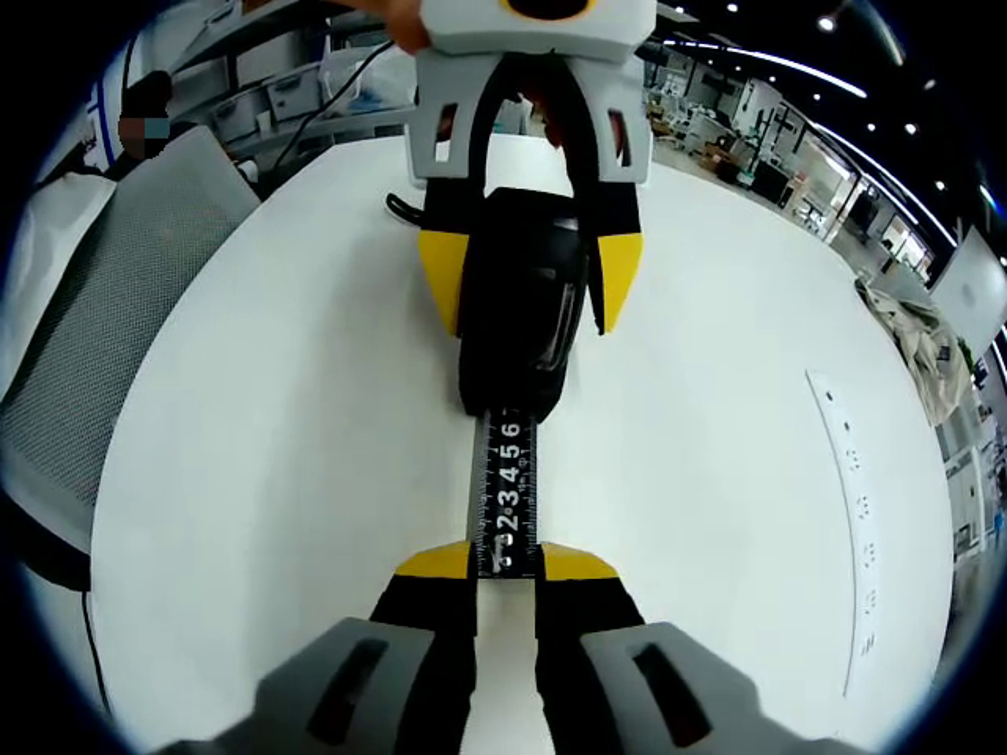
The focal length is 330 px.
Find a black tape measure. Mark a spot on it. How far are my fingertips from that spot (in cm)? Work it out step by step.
Where the fingertips would meet: at (519, 540), depth ≈ 12.5 cm
Black tape measure: at (509, 486), depth ≈ 12.6 cm
Forward = object depth - fingertip depth = 12.6 - 12.5 = 0.1 cm
Right of the fingertips ≈ -0.4 cm
Down from the fingertips ≈ -2.3 cm
Straight-line distance = sqrt(forward^2 + right^2 + down^2) = sqrt(0.1^2 + (-0.4)^2 + (-2.3)^2) = 2.3 cm
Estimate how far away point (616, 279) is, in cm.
13.0
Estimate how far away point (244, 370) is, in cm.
15.8
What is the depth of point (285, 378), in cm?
15.8
